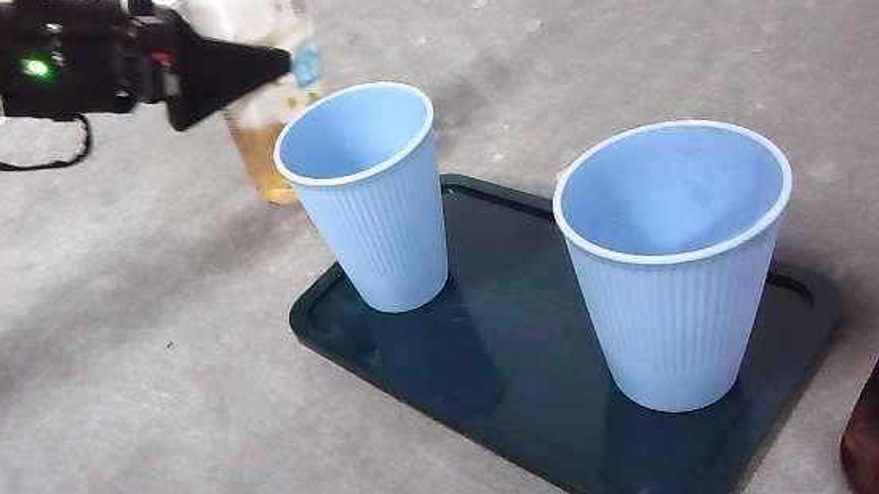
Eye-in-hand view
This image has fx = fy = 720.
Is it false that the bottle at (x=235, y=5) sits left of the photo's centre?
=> No
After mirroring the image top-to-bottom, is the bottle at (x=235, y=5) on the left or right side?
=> Left
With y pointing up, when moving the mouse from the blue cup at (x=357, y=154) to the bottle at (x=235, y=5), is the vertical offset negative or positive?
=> Positive
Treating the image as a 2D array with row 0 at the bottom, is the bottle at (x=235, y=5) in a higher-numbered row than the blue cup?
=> Yes
